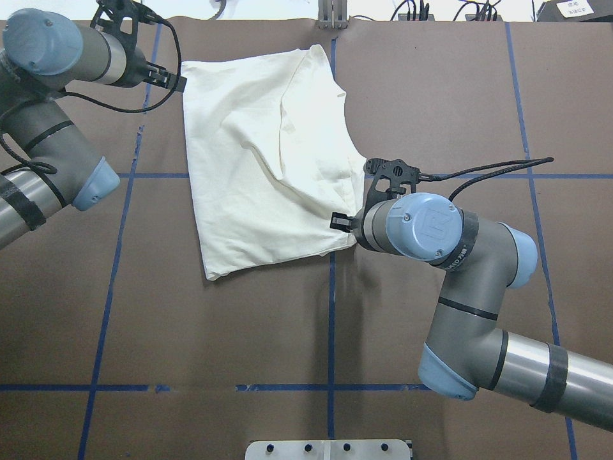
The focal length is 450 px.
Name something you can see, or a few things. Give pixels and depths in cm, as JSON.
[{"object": "aluminium frame post", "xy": [331, 14], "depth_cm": 99.0}]
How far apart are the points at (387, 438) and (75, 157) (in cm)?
62.9
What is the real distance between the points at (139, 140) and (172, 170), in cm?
10.5
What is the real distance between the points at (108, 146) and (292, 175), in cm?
39.5
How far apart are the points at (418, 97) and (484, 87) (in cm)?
15.0
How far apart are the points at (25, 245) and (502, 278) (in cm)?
83.9
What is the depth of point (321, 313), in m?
0.799
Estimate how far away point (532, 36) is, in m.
1.027
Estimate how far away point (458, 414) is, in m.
0.743
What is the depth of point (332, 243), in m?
0.824
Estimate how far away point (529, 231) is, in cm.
85.7
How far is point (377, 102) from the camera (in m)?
0.970
